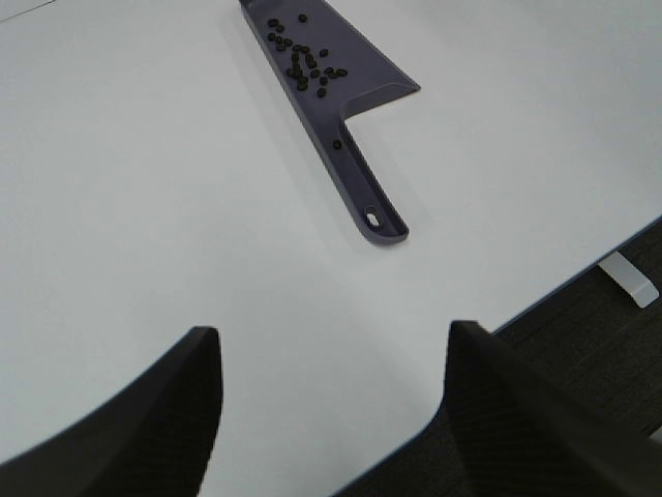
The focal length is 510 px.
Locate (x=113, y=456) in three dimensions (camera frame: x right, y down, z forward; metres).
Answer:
(-0.029, 0.031, 0.069)

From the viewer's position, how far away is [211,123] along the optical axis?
470mm

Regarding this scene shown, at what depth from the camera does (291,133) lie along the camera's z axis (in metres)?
0.459

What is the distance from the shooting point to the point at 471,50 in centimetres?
49.9

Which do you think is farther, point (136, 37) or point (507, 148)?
point (136, 37)

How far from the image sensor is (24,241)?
417 millimetres

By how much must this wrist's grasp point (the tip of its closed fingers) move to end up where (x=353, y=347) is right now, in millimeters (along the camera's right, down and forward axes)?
(17, 52, 230)

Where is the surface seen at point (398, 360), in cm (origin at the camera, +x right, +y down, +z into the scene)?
(4.7, 9.0, 34.4)

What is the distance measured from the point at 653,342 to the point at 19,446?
1194 mm

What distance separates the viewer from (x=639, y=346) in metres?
1.108

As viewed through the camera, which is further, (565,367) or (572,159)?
(565,367)

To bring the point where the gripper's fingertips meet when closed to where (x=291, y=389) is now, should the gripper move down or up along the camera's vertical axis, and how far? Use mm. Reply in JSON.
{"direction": "down", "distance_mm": 77}

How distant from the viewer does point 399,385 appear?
335mm

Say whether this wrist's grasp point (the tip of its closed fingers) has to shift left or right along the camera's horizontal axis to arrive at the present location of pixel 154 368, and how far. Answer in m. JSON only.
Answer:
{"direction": "left", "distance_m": 0.032}

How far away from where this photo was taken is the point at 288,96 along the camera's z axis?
1.558 feet

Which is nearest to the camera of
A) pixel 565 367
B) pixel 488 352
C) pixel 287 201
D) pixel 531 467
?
pixel 531 467

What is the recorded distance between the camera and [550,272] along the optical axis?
0.371 metres

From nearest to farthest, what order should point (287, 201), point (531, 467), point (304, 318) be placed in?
point (531, 467)
point (304, 318)
point (287, 201)

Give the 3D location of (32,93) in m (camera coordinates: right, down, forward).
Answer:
(-0.291, -0.130, 0.505)

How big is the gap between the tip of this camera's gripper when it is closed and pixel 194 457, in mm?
36

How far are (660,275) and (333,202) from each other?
110.0cm

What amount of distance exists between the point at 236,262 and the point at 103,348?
11.0cm

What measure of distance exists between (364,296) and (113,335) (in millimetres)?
183

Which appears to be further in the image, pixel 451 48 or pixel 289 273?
pixel 451 48

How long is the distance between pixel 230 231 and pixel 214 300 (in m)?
0.060

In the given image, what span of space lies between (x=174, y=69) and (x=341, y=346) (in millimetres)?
328

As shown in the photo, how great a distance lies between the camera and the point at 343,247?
15.50 inches
